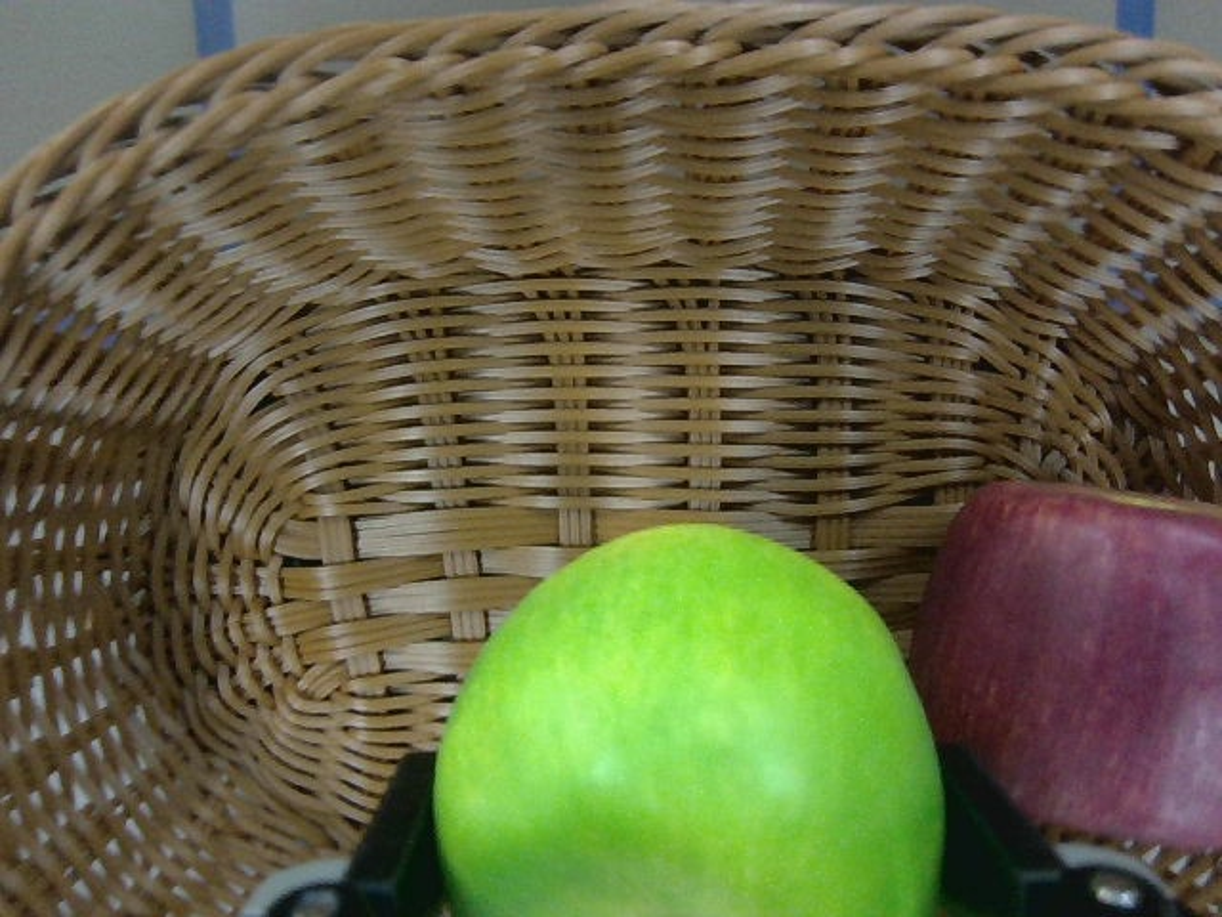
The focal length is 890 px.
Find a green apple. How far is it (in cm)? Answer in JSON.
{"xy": [690, 730], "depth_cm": 13.2}
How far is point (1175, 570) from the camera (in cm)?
16.8
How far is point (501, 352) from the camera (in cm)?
22.7
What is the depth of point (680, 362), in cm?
22.8
